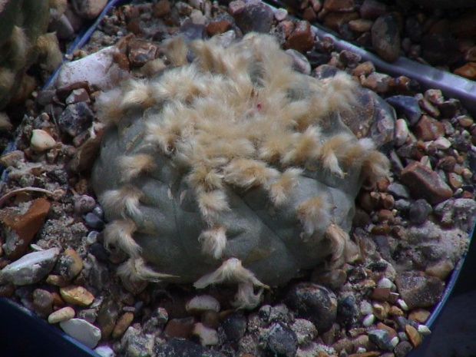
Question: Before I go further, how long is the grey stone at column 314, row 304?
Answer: Around 1.2 cm.

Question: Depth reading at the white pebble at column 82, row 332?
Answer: Around 18.3 cm.

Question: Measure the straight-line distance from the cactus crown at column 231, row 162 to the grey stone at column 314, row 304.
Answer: Around 3.9 cm.

